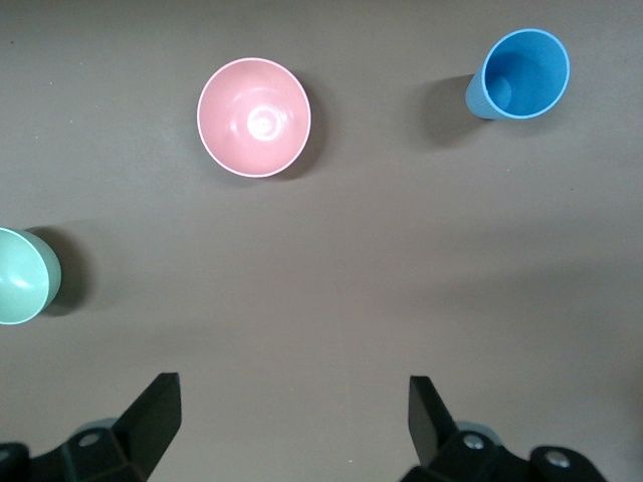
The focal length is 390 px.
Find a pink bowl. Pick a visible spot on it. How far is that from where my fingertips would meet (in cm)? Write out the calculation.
Where the fingertips would meet: pixel (298, 384), depth: about 16.4 cm
Pink bowl: pixel (253, 110), depth: about 49.1 cm
Forward = object depth - fingertip depth = 49.1 - 16.4 = 32.7 cm
Right of the fingertips: about -7.8 cm
Down from the fingertips: about -22.6 cm
Total distance = sqrt(forward^2 + right^2 + down^2) = sqrt(32.7^2 + (-7.8)^2 + (-22.6)^2) = 40.5 cm
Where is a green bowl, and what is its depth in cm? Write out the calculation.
Location: (30, 265)
Edge pixels: (30, 233), (30, 318)
Apparent size = 318 - 233 = 85 px
Real size: about 11.9 cm
Depth = focal length * real size / apparent size = 390 * 11.9 / 85 = 54.6 cm
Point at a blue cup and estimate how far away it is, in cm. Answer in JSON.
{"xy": [520, 80], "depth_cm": 44.6}
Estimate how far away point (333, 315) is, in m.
0.543
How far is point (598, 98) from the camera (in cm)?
46.9
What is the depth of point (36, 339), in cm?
58.9
